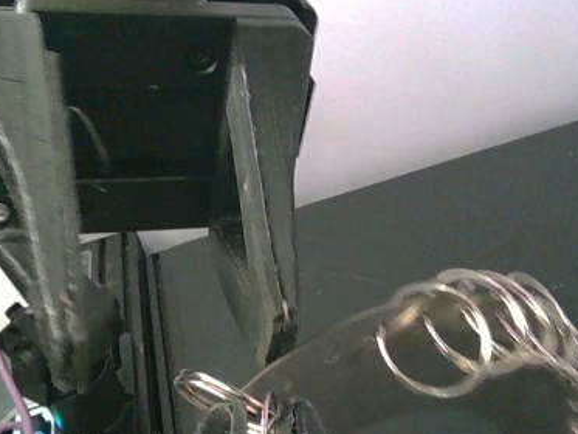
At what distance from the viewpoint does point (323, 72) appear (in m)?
0.75

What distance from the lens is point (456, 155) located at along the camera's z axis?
863 mm

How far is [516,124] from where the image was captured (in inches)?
34.00

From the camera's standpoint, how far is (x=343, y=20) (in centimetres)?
72.3

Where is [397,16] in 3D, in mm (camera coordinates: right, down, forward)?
(129, -240, 738)

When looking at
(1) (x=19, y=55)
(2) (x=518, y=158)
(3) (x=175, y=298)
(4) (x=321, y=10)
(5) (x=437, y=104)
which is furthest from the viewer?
(5) (x=437, y=104)

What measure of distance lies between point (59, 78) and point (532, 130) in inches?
33.31

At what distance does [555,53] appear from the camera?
82.1cm

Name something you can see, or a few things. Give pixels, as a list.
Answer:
- flat grey ring (436, 377)

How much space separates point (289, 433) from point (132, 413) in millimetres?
472

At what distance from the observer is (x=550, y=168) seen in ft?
2.38

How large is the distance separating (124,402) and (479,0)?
0.61 metres

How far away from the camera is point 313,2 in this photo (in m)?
0.70

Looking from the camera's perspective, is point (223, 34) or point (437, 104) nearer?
point (223, 34)

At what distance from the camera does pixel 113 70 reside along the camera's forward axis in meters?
0.14

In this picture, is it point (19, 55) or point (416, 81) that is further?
point (416, 81)

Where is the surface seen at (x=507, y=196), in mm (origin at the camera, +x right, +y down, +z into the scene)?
(243, -23, 697)

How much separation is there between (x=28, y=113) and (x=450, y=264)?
54.5cm
